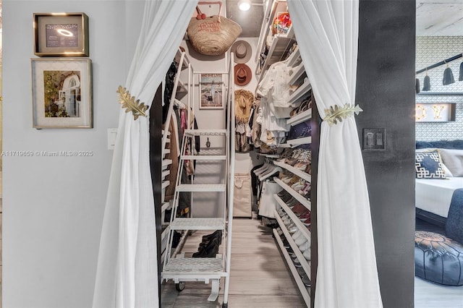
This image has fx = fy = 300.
Between the hat on shelf at pixel (x=243, y=104) and the framed photo of arch at pixel (x=61, y=93), the one that comes first in depth is the framed photo of arch.
The distance from the camera to the surface at (x=384, y=69) is 155 cm.
Measured point to point, the framed photo of arch at pixel (x=61, y=93) and the hat on shelf at pixel (x=243, y=104) are 258 cm apart.
The actual distance between the surface at (x=330, y=78) and the surface at (x=61, y=50) is close to 143 cm.
The camera sees the surface at (x=61, y=50) at a depth of 165 cm.
The surface at (x=330, y=78) appears at a camera distance of 144 cm.
The direct distance between the surface at (x=407, y=237) and the surface at (x=384, y=69) works out to 87 cm.
From where the picture was taken, the surface at (x=407, y=237) is about 154 cm away.
